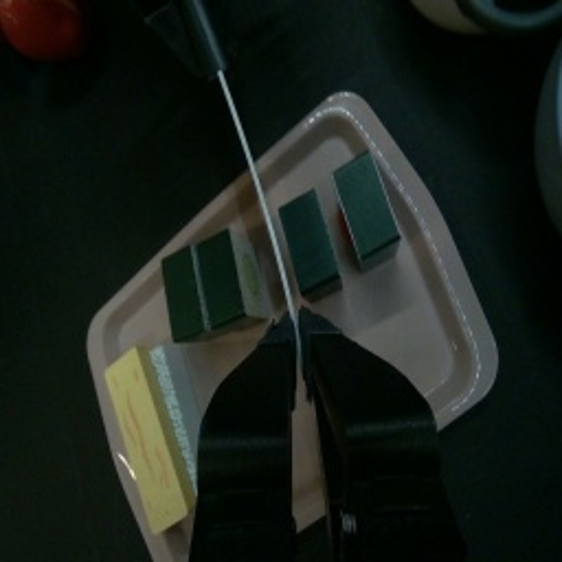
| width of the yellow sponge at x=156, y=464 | 2.8 centimetres |
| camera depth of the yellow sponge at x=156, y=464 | 18.8 centimetres |
